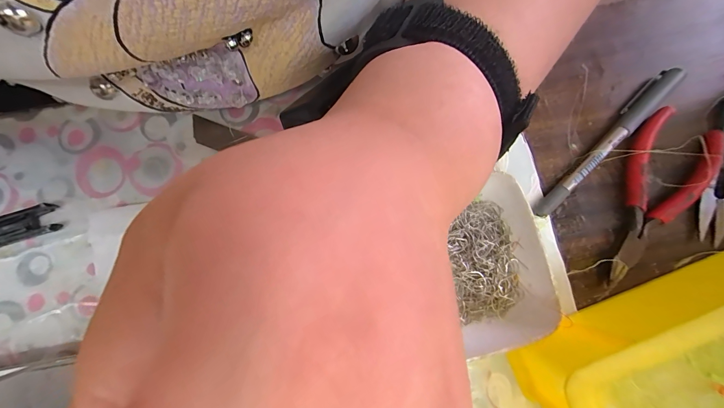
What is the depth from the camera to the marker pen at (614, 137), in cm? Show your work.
Opposite edges: (679, 67), (539, 215)
Physical size across the view ≈ 13.3 cm
Apparent size = √((679 − 539)² + (215 − 67)²) = 204 px
Focal length ≈ 310 px
Depth = focal length × physical size ÷ apparent size = 310 × 13.3 ÷ 204 = 20.2 cm
